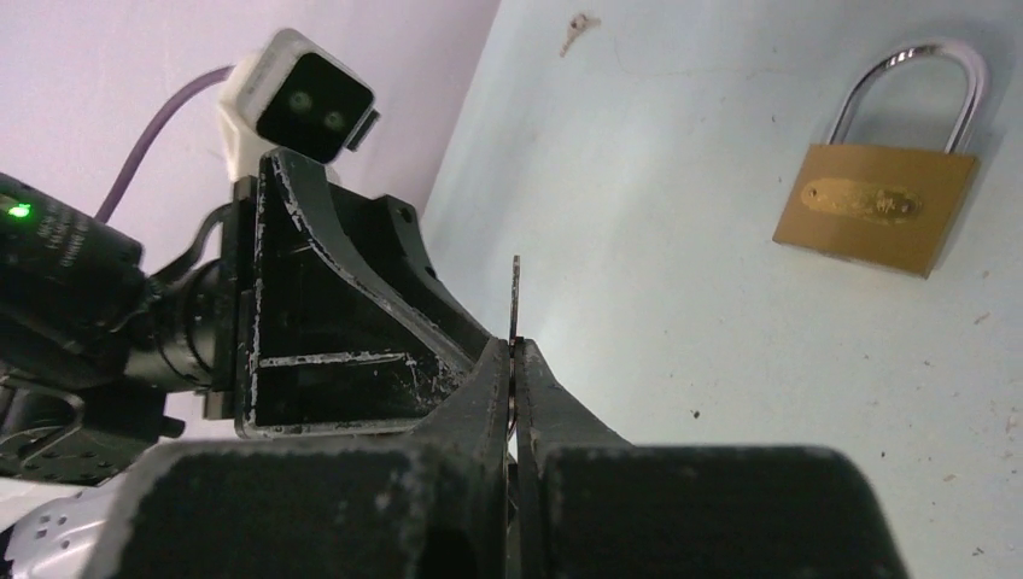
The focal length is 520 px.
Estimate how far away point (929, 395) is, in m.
0.21
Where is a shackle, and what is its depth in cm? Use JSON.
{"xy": [957, 51], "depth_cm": 22.1}
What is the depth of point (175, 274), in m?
0.22
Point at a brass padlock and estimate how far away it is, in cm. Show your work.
Position in the image: (875, 199)
Edge pixels: (853, 257), (939, 40)
Size in the image = √((939 − 853)² + (257 − 40)²) = 233 px
Actual size ≈ 10.4 cm
Depth = focal length × actual size / size in the image = 520 × 10.4 / 233 = 23.2 cm
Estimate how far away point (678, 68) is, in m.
0.35
